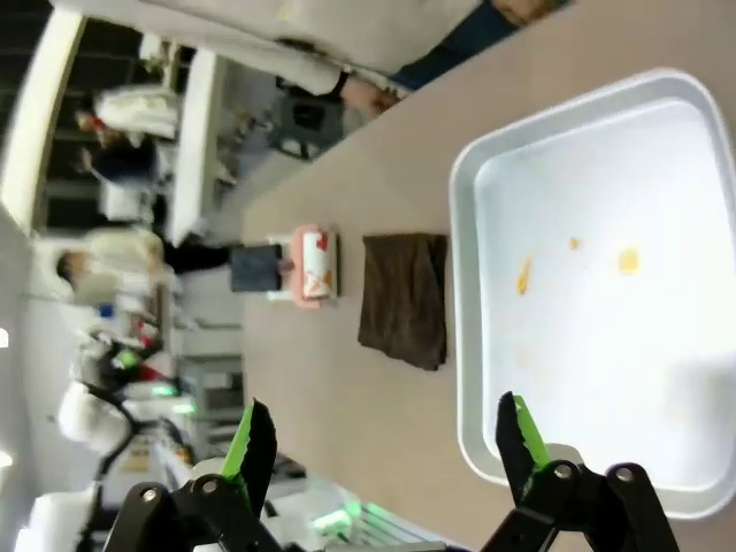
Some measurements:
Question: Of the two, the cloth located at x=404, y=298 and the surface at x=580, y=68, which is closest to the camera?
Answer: surface at x=580, y=68

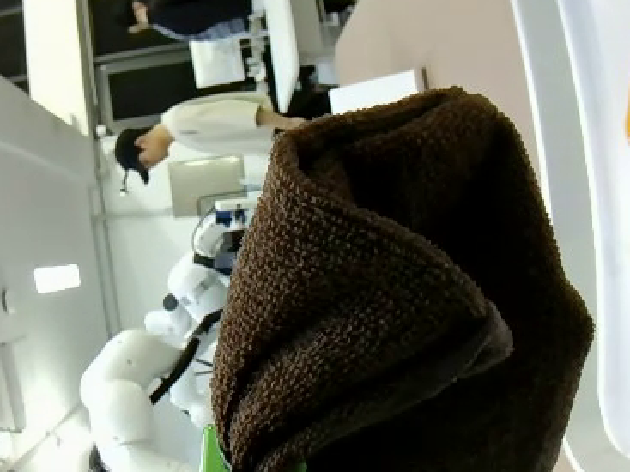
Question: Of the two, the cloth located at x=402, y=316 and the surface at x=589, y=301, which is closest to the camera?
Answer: cloth located at x=402, y=316

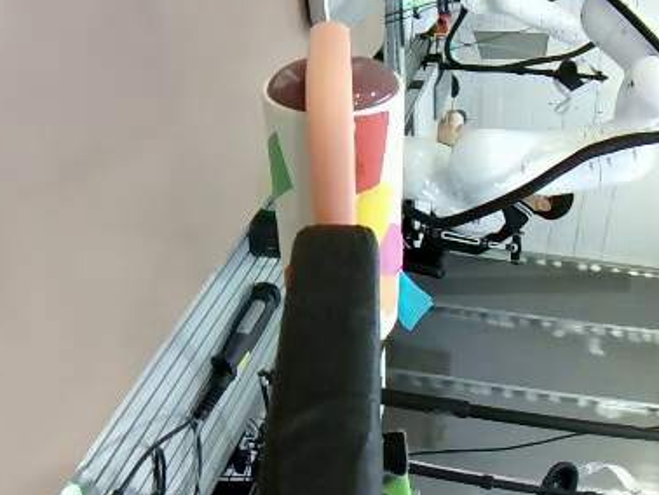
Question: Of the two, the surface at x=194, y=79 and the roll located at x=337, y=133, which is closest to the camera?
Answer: roll located at x=337, y=133

